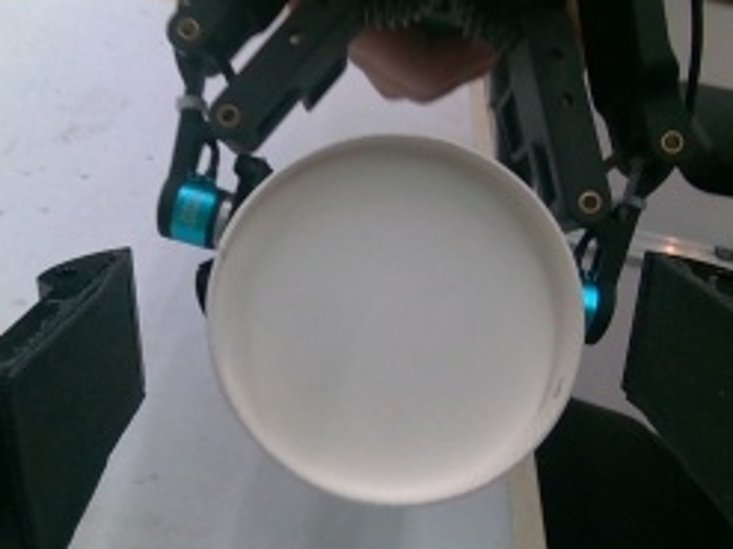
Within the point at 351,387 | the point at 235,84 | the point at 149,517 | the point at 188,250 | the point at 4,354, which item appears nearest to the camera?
the point at 4,354

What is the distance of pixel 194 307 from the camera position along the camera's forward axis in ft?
0.854

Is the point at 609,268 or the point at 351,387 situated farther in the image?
the point at 609,268

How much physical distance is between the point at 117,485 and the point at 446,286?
0.533ft

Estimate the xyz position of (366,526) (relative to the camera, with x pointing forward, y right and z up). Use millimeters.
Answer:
(211, 0, -83)

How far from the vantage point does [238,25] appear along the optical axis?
0.147m

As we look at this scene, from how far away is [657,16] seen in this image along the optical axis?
0.142 m

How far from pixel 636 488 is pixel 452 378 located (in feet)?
0.996

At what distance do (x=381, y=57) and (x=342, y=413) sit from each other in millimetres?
137

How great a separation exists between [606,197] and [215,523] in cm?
15.2

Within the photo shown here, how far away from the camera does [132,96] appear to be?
1.152 feet

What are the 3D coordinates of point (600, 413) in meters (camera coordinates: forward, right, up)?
(0.387, 0.137, -0.082)

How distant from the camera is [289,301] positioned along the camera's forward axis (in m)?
0.089

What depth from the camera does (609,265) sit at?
5.86 inches

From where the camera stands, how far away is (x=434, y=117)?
0.381m

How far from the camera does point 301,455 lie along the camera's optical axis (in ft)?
0.293

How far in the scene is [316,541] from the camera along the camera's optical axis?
0.205m

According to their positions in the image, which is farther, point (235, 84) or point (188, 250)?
point (188, 250)

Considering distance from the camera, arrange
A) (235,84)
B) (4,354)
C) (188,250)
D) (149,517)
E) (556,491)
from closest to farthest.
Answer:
(4,354) < (235,84) < (149,517) < (188,250) < (556,491)

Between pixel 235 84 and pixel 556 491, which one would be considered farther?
pixel 556 491

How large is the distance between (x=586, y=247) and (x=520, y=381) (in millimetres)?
70

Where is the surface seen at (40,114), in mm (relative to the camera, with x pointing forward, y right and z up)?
(330, -172, 85)
